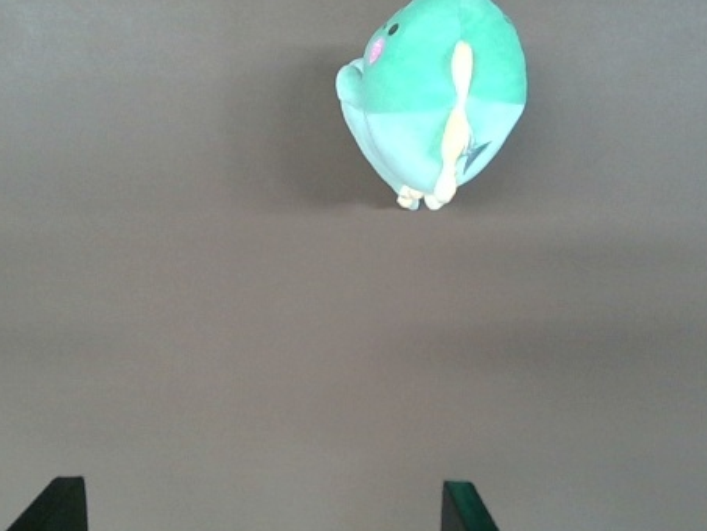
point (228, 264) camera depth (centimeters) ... 56.0
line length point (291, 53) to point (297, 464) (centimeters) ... 40.0
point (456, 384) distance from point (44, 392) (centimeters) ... 41.4
